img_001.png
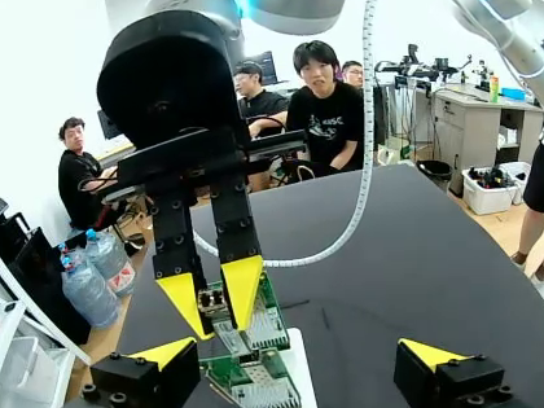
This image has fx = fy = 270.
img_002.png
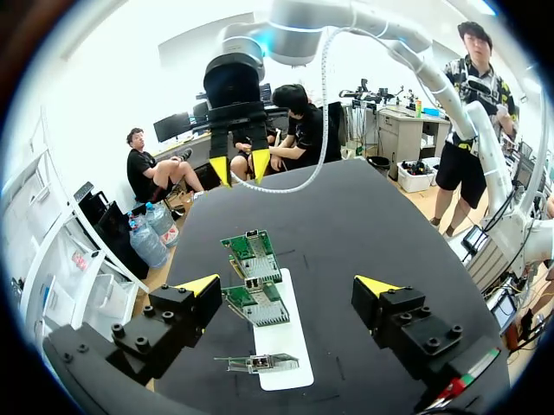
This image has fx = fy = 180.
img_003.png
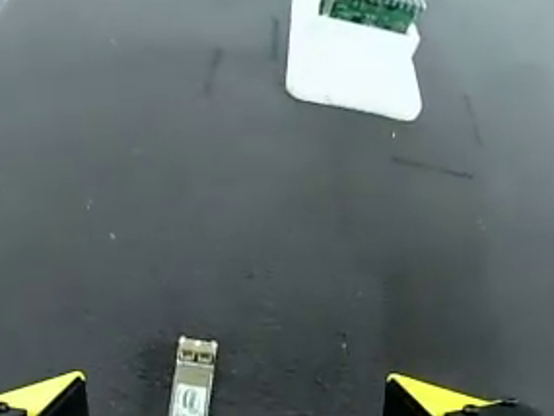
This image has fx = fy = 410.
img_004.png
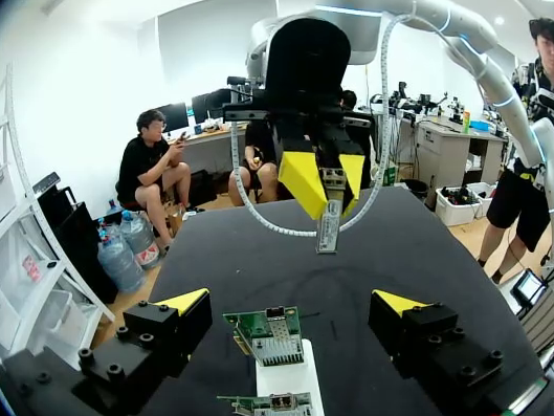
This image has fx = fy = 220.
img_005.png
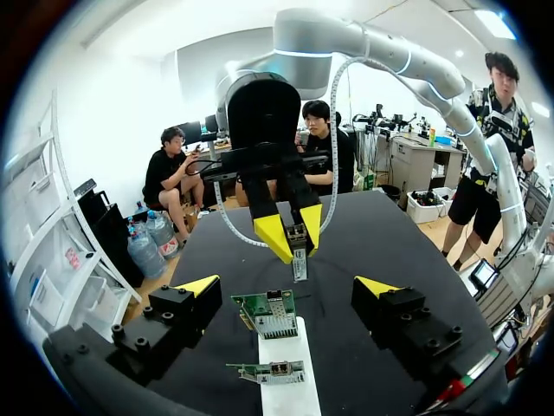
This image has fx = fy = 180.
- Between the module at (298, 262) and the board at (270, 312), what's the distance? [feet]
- 0.3 feet
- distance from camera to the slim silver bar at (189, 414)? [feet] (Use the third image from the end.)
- 0.4 feet
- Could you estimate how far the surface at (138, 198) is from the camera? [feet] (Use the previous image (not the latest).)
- 5.0 feet
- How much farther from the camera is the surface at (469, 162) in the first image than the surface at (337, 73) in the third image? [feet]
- 4.4 feet
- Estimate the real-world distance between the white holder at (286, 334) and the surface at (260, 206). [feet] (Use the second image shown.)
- 1.2 feet
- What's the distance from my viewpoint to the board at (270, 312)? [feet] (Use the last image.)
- 0.6 feet
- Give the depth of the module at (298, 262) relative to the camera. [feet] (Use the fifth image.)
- 0.5 feet
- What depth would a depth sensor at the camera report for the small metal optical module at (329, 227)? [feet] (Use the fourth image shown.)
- 0.4 feet
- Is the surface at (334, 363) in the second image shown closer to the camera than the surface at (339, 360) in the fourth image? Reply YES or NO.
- YES
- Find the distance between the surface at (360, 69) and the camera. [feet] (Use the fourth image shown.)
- 7.3 feet
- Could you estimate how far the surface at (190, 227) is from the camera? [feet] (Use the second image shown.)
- 1.7 feet
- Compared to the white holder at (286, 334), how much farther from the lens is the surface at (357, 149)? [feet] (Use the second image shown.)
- 6.3 feet
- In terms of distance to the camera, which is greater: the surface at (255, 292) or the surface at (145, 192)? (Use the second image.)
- The surface at (145, 192)
